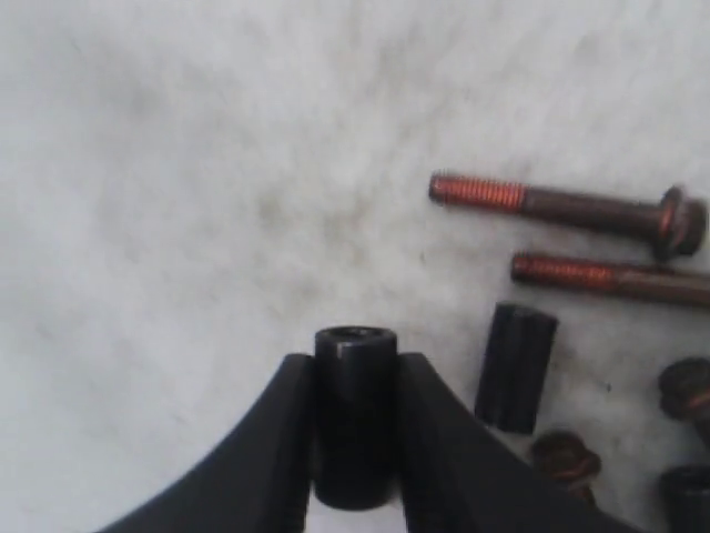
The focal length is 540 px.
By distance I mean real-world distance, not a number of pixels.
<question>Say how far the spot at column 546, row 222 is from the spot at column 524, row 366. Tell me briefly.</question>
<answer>Around 0.043 m.</answer>
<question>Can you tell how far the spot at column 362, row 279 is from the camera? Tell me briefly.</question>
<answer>About 0.176 m.</answer>
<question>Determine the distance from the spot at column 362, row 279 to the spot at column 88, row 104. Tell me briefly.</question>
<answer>They're about 0.111 m apart.</answer>
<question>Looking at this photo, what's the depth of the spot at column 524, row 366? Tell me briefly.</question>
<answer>0.156 m, roughly.</answer>
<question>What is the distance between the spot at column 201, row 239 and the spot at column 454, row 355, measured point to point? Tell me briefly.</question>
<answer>It's about 0.093 m.</answer>
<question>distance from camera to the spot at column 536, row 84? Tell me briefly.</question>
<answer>It's 0.161 m away.</answer>
